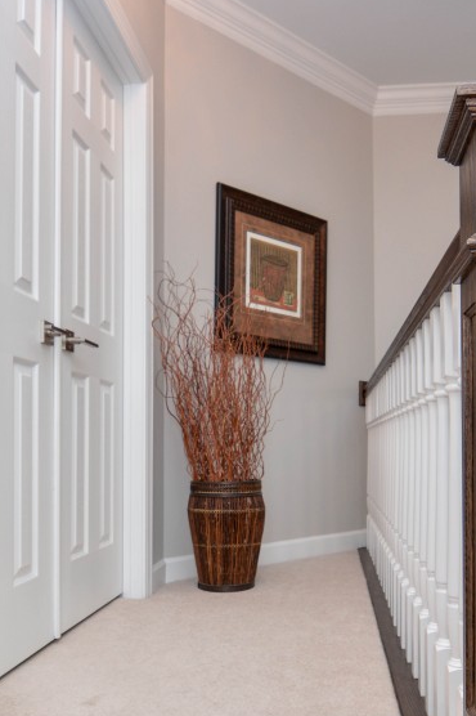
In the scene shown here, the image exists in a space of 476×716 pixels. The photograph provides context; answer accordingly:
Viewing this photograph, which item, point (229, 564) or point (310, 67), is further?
point (310, 67)

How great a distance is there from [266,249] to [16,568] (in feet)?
7.06

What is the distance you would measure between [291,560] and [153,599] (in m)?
1.07

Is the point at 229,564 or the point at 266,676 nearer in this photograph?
the point at 266,676

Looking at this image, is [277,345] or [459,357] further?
[277,345]

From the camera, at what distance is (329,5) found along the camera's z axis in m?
3.59

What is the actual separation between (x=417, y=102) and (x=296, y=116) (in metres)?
0.88

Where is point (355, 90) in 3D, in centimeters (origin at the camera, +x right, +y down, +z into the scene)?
(63, -141, 421)

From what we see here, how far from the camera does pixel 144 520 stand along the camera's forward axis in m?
2.58

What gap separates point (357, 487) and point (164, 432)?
56.1 inches

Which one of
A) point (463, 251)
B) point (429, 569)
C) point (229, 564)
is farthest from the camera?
point (229, 564)

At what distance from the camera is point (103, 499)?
2407mm

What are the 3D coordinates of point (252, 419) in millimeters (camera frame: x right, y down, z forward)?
(58, 244, 2917)

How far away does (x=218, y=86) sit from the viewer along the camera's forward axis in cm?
346

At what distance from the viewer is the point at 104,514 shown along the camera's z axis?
2.42 meters

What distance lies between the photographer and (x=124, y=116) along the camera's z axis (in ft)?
9.11

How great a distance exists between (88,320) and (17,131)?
0.63 m

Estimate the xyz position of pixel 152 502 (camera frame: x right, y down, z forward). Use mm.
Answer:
(-311, 529, 2688)

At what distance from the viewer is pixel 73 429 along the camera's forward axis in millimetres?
2186

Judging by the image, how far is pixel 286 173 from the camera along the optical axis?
3.74 metres

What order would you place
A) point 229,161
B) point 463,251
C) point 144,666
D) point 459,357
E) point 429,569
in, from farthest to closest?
1. point 229,161
2. point 144,666
3. point 429,569
4. point 459,357
5. point 463,251

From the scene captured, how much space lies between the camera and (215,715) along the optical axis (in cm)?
145

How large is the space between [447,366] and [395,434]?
1125 mm
